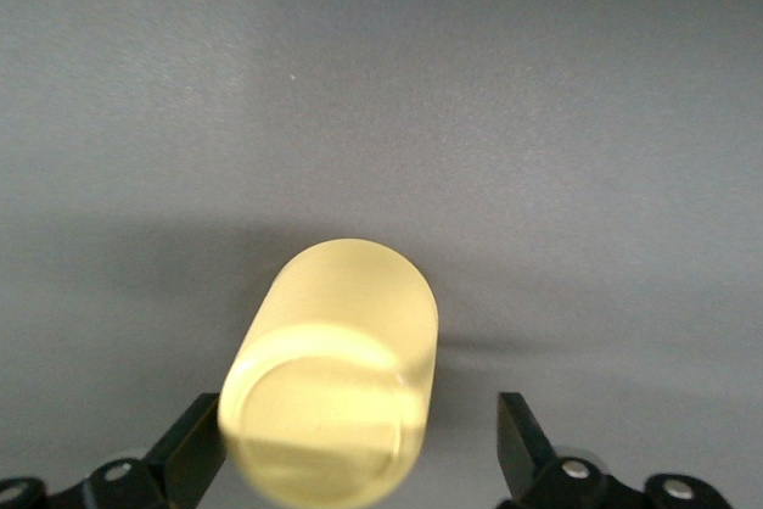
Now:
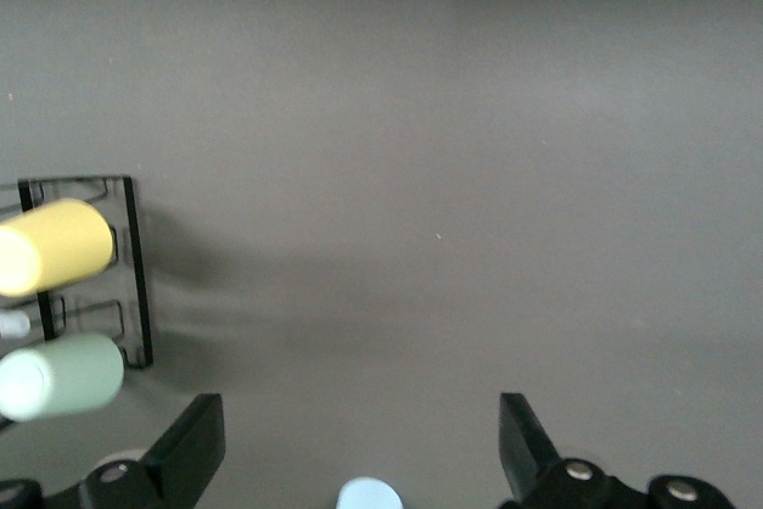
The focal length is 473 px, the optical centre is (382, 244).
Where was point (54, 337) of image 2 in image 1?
out of view
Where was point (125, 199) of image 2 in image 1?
out of view
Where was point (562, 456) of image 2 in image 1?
on the gripper
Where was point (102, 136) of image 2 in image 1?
out of view
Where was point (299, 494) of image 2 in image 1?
out of view
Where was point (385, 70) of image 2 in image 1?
[107, 86]
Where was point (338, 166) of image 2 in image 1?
out of view
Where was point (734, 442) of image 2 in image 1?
out of view
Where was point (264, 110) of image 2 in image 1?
out of view
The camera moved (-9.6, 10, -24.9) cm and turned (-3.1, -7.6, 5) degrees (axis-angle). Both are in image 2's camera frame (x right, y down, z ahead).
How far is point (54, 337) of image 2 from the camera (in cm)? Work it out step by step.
Match in image 1: out of view, so can't triangulate
Estimated depth ≈ 56.3 cm
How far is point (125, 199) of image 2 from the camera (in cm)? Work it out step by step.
Match in image 1: out of view, so can't triangulate
Estimated depth ≈ 51.9 cm
